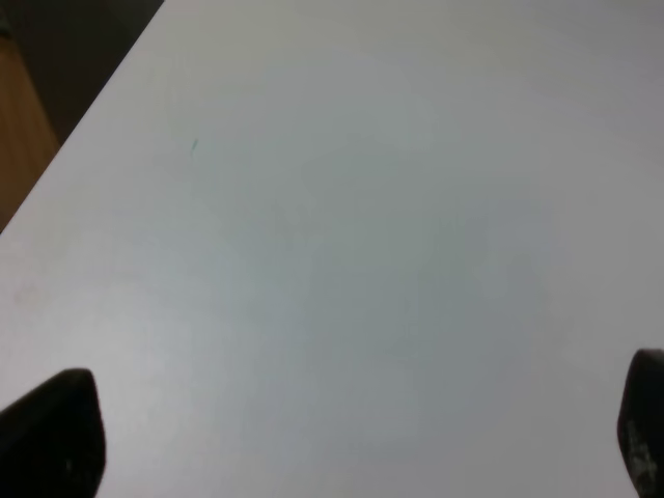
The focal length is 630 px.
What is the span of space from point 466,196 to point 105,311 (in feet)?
0.77

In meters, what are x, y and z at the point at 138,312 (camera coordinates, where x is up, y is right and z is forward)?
(-0.033, -0.110, 0.350)

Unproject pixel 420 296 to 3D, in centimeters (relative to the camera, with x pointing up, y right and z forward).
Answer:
(-2.6, 5.0, 37.7)

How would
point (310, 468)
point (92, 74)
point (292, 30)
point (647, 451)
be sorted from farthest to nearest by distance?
1. point (92, 74)
2. point (292, 30)
3. point (310, 468)
4. point (647, 451)

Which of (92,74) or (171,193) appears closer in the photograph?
(171,193)

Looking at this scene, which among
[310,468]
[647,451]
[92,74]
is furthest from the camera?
[92,74]

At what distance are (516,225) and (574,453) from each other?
0.31 meters

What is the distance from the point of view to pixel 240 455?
1.042 ft

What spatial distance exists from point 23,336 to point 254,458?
139 mm

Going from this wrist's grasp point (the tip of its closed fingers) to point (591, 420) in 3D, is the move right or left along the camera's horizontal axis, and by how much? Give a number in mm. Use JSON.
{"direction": "right", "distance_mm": 39}

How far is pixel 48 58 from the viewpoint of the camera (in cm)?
105.3

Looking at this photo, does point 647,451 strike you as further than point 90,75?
No

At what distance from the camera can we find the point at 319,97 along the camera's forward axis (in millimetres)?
448

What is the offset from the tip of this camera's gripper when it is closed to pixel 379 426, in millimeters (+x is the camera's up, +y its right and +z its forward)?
(-62, 19, 212)

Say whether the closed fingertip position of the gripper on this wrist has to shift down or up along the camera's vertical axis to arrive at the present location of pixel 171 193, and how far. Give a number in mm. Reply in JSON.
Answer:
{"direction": "up", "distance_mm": 67}

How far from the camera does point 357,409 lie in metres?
0.34

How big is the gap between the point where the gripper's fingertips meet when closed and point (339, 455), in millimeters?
214

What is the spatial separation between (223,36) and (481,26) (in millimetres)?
204

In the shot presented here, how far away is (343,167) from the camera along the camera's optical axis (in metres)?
0.42

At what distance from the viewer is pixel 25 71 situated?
1.12 metres

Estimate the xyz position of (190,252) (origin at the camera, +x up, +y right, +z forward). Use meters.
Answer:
(0.000, -0.087, 0.373)

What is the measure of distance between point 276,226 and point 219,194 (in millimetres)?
42

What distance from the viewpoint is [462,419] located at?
1.126 feet

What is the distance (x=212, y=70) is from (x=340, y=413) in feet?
0.85

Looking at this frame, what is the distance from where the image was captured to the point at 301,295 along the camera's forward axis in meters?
0.37

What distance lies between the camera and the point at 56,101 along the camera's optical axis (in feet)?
3.68

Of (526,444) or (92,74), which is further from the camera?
(92,74)
